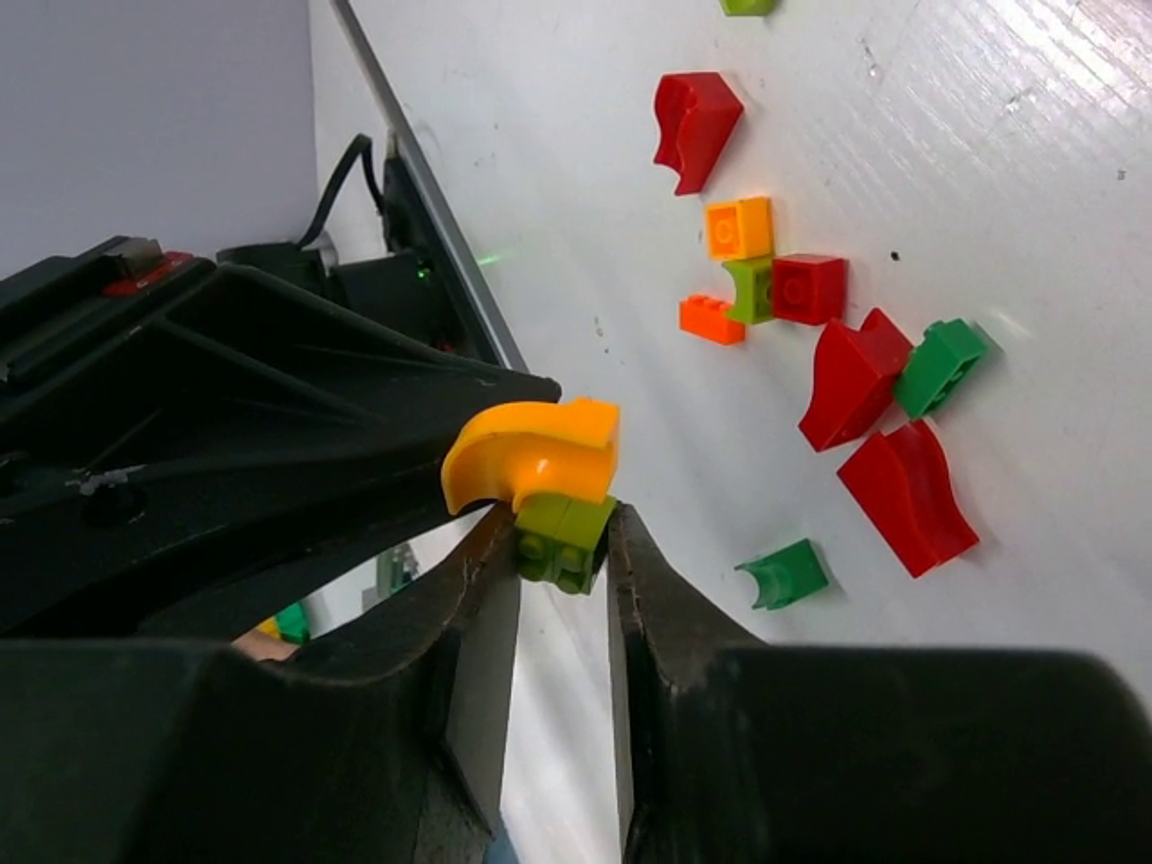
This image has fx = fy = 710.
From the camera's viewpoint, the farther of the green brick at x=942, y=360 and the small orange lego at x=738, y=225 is the small orange lego.
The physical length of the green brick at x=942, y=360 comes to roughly 1 in.
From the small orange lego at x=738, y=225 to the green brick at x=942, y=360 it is 3 in.
